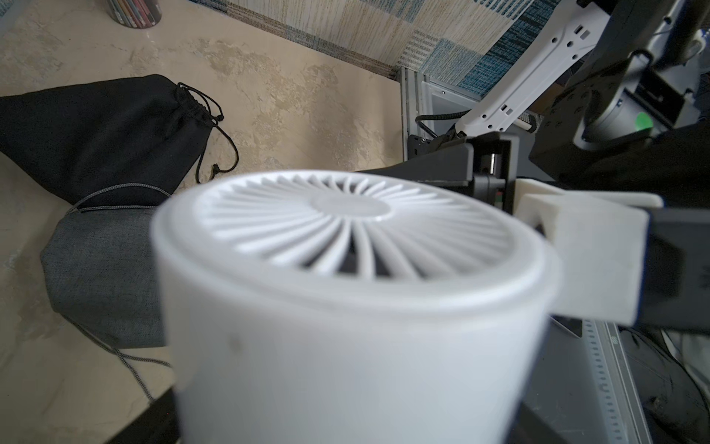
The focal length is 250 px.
[request] Q: in the end effector's frame, how should the end effector translate to align with the black pouch near (92, 136)?
[reply] Left: 30.0 centimetres, up: 3.3 centimetres.
[request] What's the left-right separation from the fingertips to the grey pouch near (97, 253)?
[reply] Left: 27.8 centimetres.
[request] gripper pushed 7 centimetres where it points... still short of the grey pouch near (97, 253)? True or false?
[reply] True.
[request] how far forward along the tool axis is the black pouch near (92, 136) relative to the finger tips
[reply] 24.3 centimetres.
